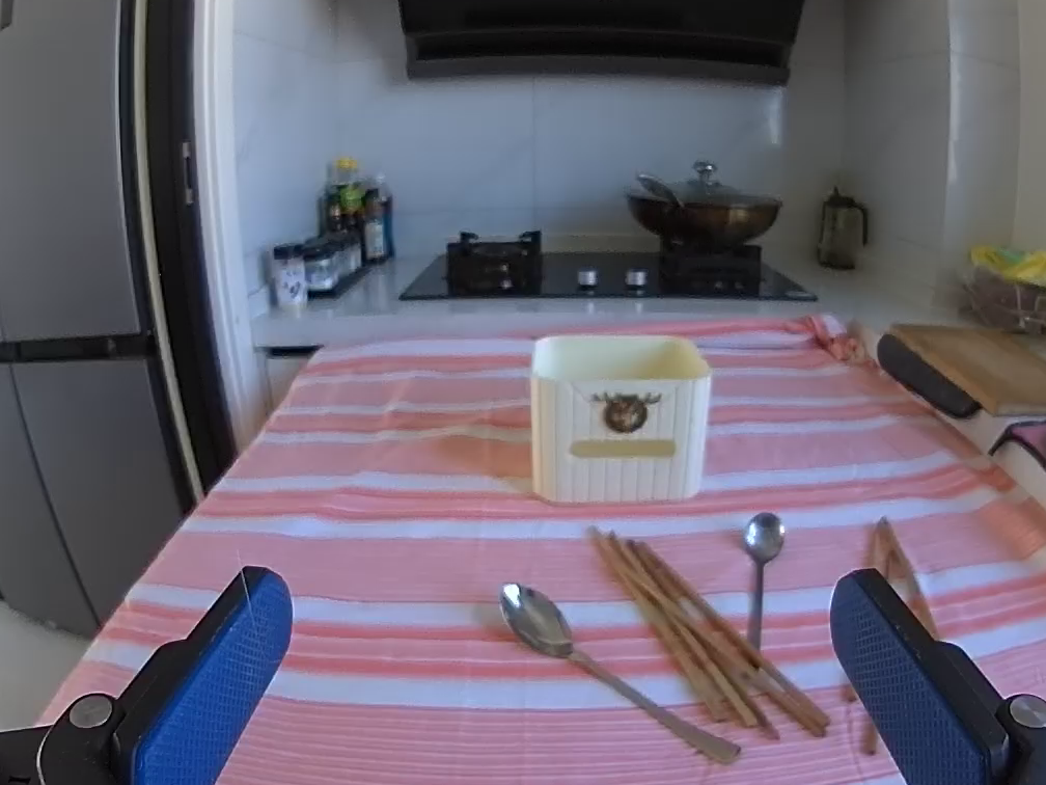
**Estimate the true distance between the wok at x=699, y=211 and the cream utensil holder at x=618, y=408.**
Approximately 0.679 m

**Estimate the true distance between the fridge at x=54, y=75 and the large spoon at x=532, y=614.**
Approximately 1.161 m

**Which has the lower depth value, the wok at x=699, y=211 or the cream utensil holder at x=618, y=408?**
The cream utensil holder

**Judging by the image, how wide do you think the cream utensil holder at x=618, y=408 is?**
Approximately 0.155 m

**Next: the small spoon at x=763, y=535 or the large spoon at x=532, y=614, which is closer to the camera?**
The large spoon

